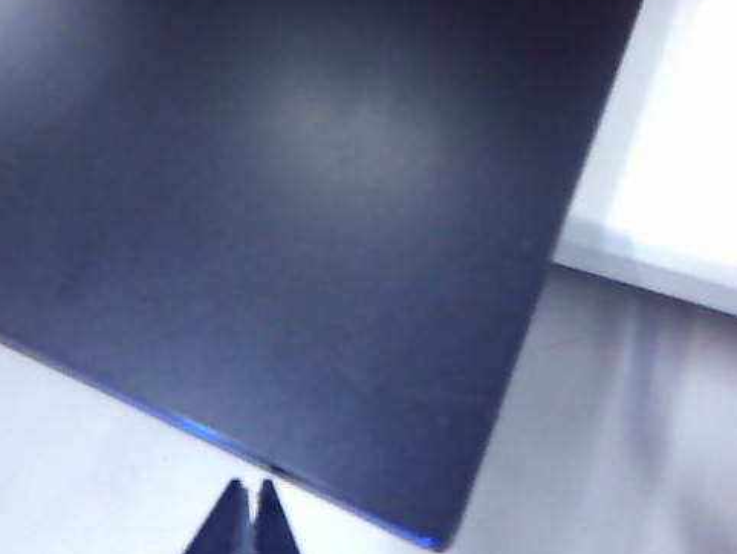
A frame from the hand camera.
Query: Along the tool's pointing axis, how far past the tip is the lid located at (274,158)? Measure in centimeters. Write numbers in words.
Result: four centimetres
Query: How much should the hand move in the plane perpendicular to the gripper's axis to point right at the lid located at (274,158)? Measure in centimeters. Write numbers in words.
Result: zero centimetres right, three centimetres up
